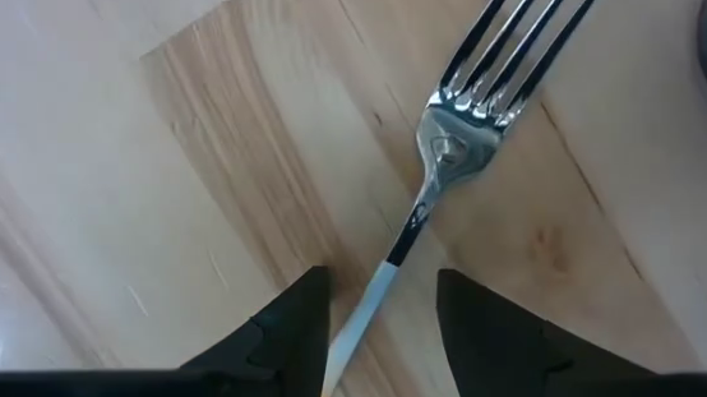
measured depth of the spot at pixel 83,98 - 98 millimeters.
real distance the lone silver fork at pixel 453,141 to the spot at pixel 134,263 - 85 millimeters.
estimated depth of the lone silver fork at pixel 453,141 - 99 millimeters.
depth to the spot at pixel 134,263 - 102 millimeters.
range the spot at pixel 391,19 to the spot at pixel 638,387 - 85 millimeters.
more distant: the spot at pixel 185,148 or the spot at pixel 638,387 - The spot at pixel 185,148.
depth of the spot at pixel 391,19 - 97 millimeters.
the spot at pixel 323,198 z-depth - 101 millimeters.
